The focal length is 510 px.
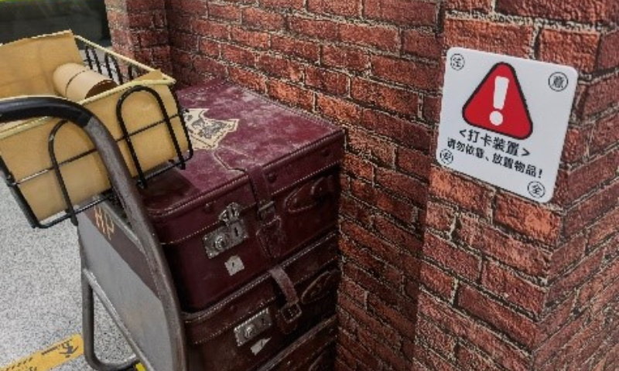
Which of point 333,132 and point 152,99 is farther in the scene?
point 333,132

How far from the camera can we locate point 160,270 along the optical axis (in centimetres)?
134

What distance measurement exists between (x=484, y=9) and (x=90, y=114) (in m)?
0.89

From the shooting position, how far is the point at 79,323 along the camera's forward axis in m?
2.59

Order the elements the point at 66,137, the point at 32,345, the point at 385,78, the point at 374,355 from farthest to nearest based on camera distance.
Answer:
the point at 32,345 > the point at 374,355 > the point at 385,78 > the point at 66,137

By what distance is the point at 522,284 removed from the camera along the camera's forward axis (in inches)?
42.8

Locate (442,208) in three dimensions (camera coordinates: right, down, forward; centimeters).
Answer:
(32, 5, 121)

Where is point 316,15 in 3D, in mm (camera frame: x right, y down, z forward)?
(22, -577, 1719)

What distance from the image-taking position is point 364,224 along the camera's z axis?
1.86 metres

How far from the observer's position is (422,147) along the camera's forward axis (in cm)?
153

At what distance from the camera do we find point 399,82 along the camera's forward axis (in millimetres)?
1516

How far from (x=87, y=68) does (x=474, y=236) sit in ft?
4.10

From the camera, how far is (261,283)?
5.43 ft

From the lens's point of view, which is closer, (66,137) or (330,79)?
(66,137)

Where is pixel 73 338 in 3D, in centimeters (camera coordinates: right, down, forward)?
(-116, 75, 249)

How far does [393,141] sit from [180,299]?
0.82 m

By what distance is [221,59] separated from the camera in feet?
7.48

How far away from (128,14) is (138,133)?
1444 millimetres

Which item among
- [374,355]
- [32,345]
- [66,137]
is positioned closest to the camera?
[66,137]

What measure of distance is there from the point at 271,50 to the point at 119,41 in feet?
3.92

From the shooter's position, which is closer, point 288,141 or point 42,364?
point 288,141

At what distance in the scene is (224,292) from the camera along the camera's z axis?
156 cm

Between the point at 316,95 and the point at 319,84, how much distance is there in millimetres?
42
